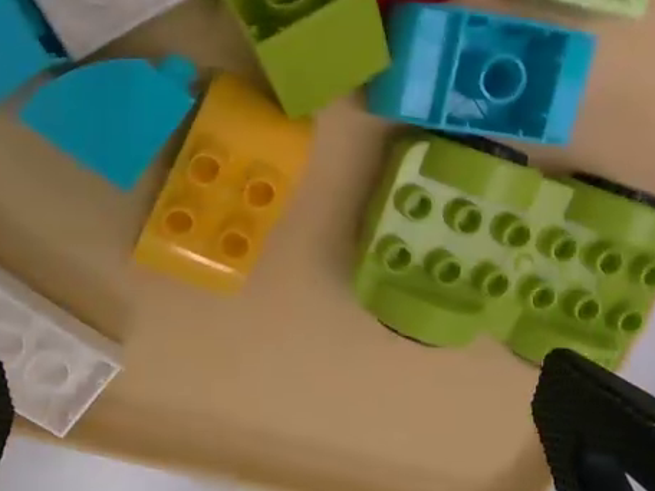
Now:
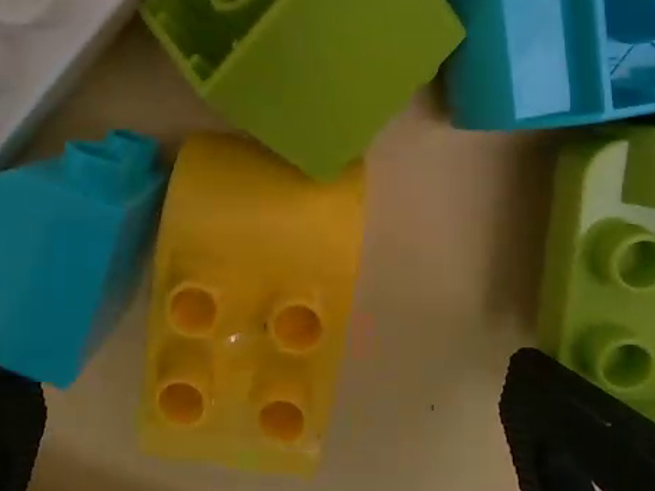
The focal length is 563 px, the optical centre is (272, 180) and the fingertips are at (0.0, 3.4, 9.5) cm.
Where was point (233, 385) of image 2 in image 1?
[211, 220]
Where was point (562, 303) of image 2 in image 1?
[378, 220]
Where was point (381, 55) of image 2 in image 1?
[346, 60]
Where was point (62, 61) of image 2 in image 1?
[165, 4]
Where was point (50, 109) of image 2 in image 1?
[137, 28]
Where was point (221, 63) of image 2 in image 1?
[270, 37]
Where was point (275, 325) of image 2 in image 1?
[248, 189]
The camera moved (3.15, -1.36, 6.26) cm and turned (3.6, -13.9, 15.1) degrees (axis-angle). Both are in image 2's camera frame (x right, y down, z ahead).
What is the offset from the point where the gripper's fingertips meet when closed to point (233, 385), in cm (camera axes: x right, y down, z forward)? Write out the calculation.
Match in image 1: (211, 220)
Lens distortion: small
Corrected for the turn = (211, 220) rotated by (-3.6, 13.9, -15.1) degrees = (364, 252)
Parallax in y = 252 − 385 = -133 px
Pixels from centre = 252 − 180 = 72 px
Depth = (focal length × move down − pixels from centre × move ahead) / parallax = (563 × (-1.36) − 72 × 6.26) / (-133) = (-765.68 − 450.72) / (-133) = -1216.4 / (-133) = 9.1 cm
Right of the camera = (x − centre x) × depth / focal length = (233 − 272) × 9.1 / 563 = -0.6 cm
Down from the camera = (y − centre y) × depth / focal length = (385 − 180) × 9.1 / 563 = 3.3 cm
From the fingertips = (right, down, depth) − fingertips = (-0.6, 3.3, 9.1) − (0.0, 3.4, 9.5) = (-0.6, -0.1, -0.4) cm
Between the fingers? yes
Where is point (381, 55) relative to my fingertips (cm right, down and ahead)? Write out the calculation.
Match in image 1: (346, 60)
Lens distortion: small
Corrected for the turn = (346, 60) rotated by (-3.6, 13.9, -15.1) degrees = (457, 56)
Parallax in x = 457 − 381 = 76 px
Pixels from centre = 457 − 272 = 185 px
Depth = (focal length × move right − pixels from centre × move ahead) / parallax = (563 × 3.15 − 185 × 6.26) / 76 = (1773.45 − 1158.1) / 76 = 615.35 / 76 = 8.1 cm
Right of the camera = (x − centre x) × depth / focal length = (381 − 272) × 8.1 / 563 = 1.6 cm
Down from the camera = (y − centre y) × depth / focal length = (55 − 180) × 8.1 / 563 = -1.8 cm
From the fingertips = (right, down, depth) − fingertips = (1.6, -1.8, 8.1) − (0.0, 3.4, 9.5) = (1.6, -5.2, -1.4) cm
Between the fingers? no
